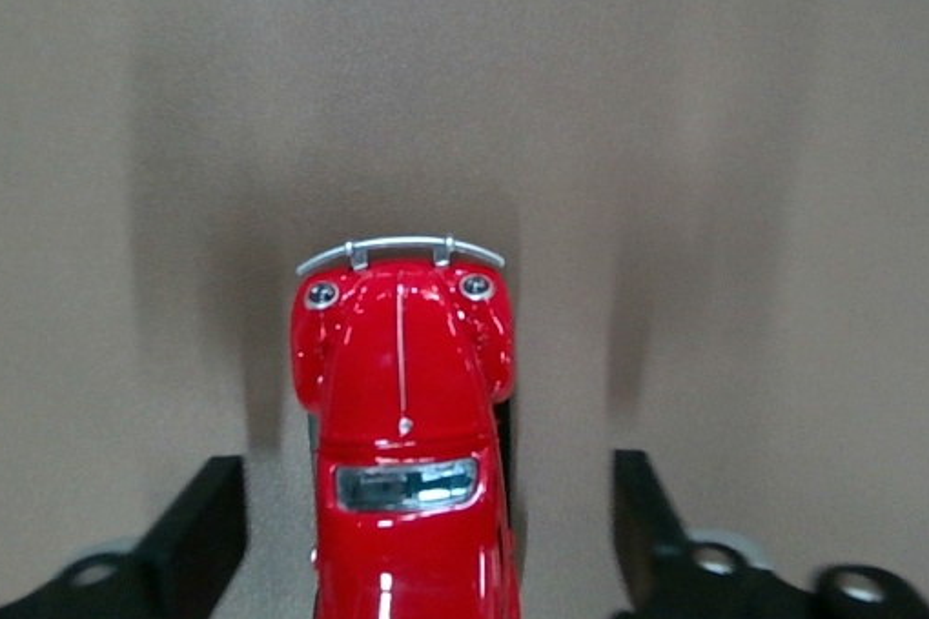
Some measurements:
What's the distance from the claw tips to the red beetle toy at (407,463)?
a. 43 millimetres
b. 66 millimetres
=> a
